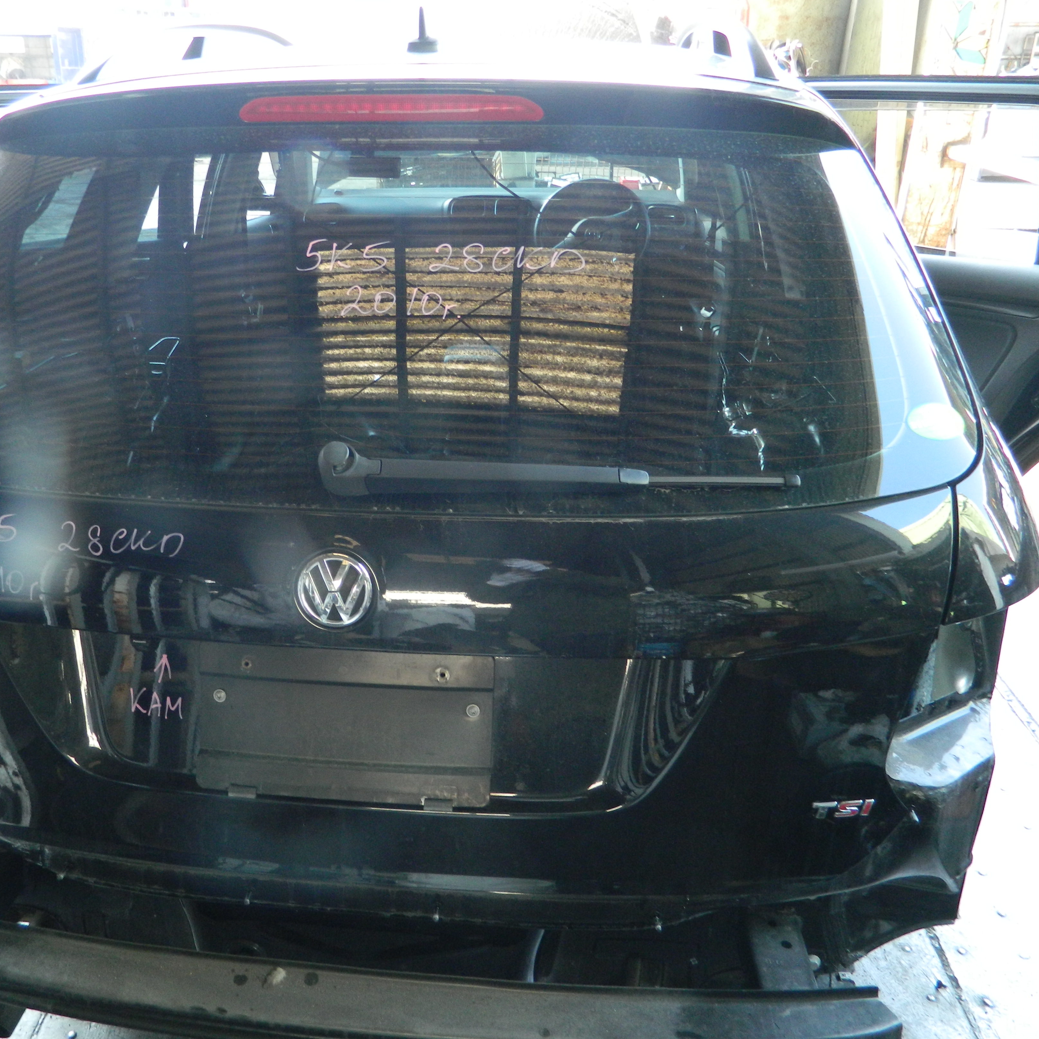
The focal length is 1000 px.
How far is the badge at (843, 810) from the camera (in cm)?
106.5
